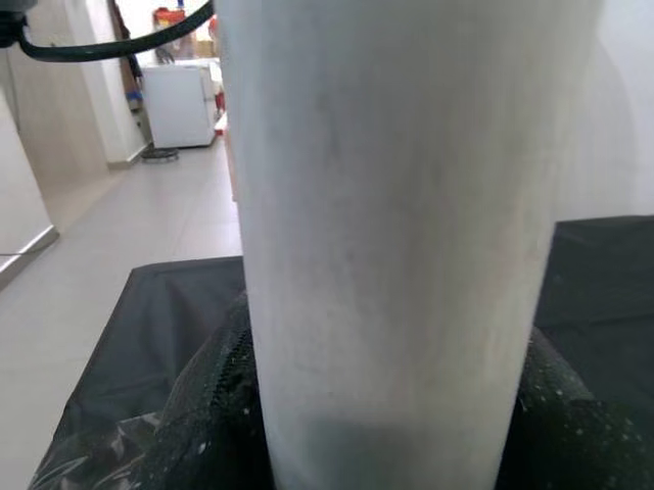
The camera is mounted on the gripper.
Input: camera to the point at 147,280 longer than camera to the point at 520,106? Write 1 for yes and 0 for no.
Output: 1
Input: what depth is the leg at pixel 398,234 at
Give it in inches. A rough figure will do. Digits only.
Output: 2
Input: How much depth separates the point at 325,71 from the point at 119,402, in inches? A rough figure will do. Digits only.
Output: 12
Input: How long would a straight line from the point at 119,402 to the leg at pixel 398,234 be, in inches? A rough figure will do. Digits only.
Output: 15
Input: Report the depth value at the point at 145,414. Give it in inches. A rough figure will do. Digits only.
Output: 13
